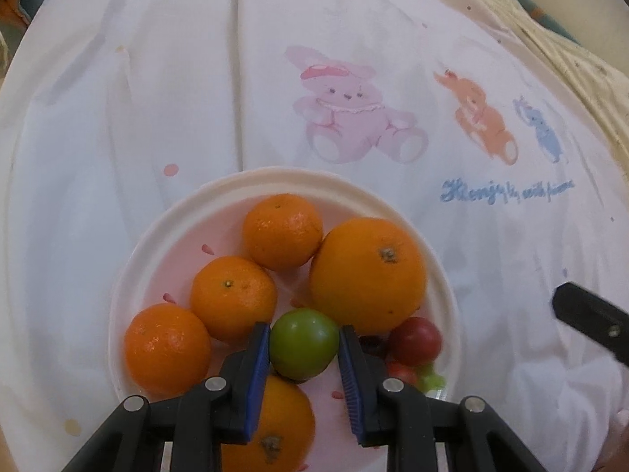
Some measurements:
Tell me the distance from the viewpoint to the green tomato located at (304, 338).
111mm
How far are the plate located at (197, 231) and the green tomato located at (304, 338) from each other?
84mm
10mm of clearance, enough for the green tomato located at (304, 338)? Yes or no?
no
